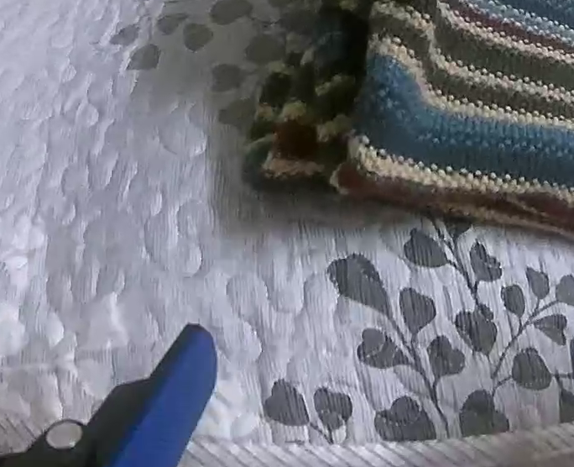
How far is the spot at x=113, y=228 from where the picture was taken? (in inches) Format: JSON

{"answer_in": 10.8}

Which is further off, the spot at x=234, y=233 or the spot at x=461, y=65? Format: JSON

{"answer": "spot at x=234, y=233"}

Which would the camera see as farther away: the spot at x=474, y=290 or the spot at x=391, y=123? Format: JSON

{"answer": "spot at x=474, y=290"}

